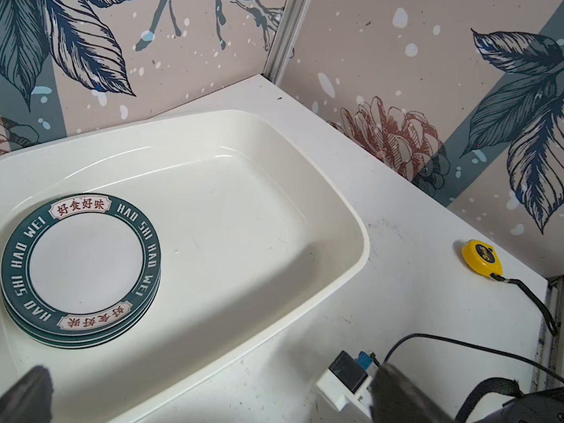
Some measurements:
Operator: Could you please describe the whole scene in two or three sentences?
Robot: A large white tray sits on a white surface, with a stack of round plates with dark green rims resting in its left side. A small yellow tape measure with a black strap lies to the right, and parts of a gripper and a black cable show along the bottom edge. Behind them are panels patterned with flowers and dark blue leaves.
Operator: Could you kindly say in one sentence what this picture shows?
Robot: The picture shows a stack of green-rimmed plates in a white tray on a white surface, with a yellow tape measure nearby and floral panels behind.
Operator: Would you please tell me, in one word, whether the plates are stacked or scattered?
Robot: Stacked
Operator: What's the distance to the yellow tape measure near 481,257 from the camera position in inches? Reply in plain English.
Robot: Around 26.4 inches.
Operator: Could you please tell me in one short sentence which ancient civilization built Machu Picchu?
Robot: Machu Picchu was built by the Inca.
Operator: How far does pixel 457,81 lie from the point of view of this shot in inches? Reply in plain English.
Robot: It's about 27.8 inches away.
